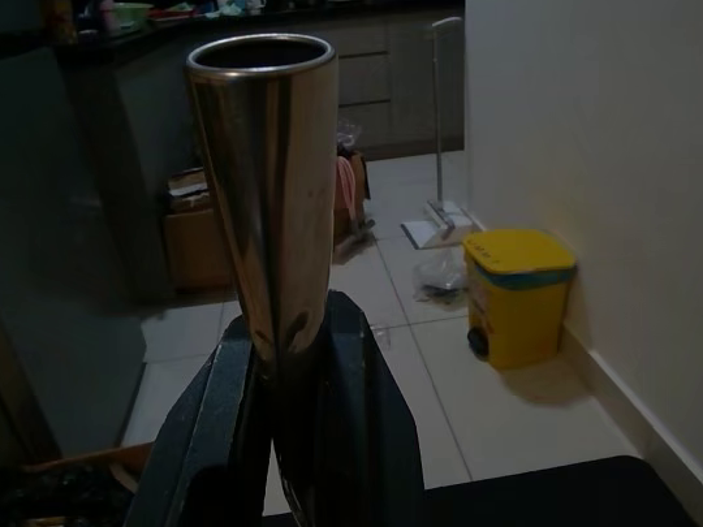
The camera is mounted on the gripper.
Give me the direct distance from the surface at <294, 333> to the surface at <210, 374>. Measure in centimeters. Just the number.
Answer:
1.8
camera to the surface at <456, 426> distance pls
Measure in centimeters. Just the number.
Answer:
112.8
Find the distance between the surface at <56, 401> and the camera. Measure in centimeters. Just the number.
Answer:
92.3
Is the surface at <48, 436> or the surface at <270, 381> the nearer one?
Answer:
surface at <270, 381>
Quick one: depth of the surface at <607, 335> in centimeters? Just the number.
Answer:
109.9
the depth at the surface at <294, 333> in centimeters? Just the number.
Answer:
7.0
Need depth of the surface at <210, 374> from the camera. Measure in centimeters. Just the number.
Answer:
7.9
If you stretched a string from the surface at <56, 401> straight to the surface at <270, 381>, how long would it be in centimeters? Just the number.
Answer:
101.2
